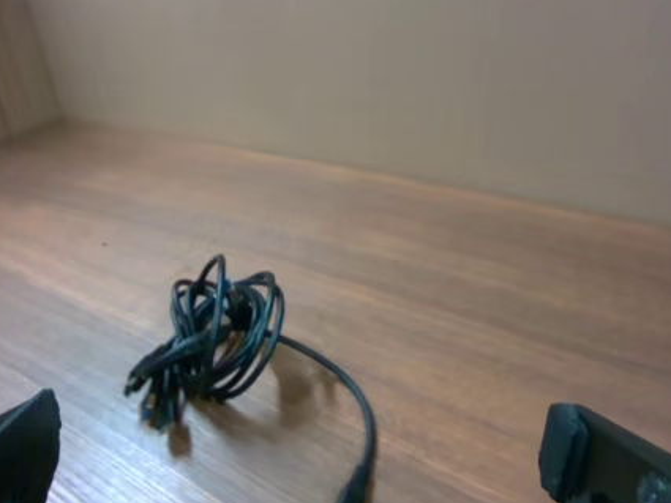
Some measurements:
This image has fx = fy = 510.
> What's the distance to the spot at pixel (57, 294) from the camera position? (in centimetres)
approx. 49.6 cm
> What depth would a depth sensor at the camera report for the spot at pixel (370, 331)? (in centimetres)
approx. 43.3 cm
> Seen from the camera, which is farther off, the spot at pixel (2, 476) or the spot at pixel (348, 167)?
the spot at pixel (348, 167)
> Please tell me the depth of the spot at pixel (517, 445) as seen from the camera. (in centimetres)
approx. 33.8 cm
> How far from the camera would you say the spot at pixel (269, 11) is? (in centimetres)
approx. 65.4 cm
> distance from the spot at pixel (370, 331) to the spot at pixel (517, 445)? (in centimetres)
approx. 14.2 cm
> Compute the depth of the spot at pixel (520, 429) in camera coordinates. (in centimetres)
approx. 34.8 cm
